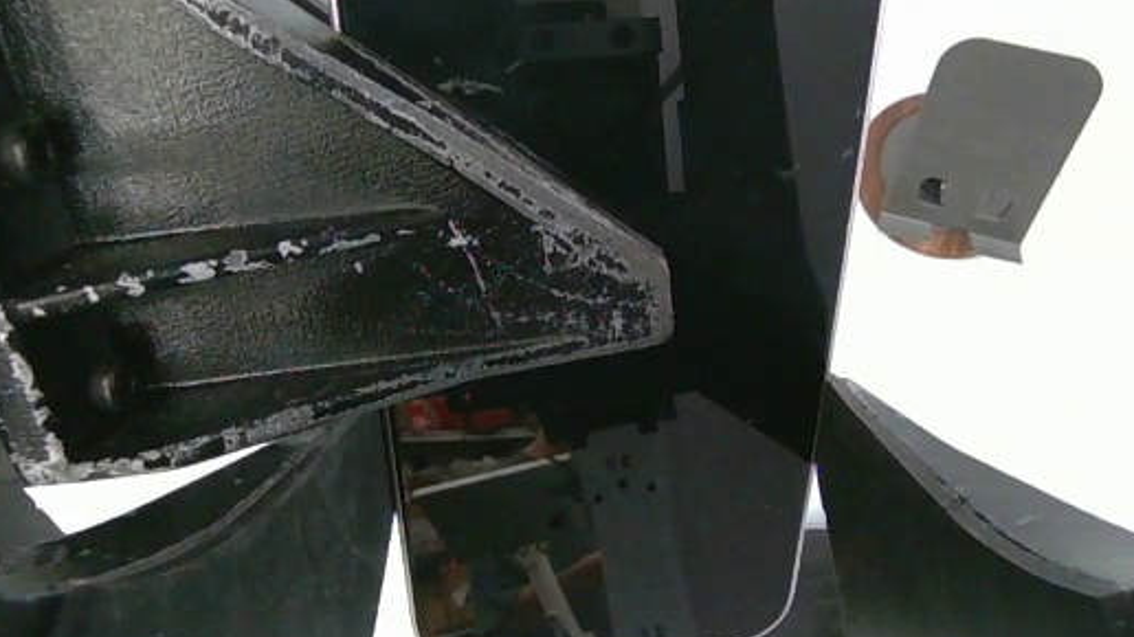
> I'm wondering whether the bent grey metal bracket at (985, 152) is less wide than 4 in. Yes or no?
Yes.
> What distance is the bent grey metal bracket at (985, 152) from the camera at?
15.2 in.
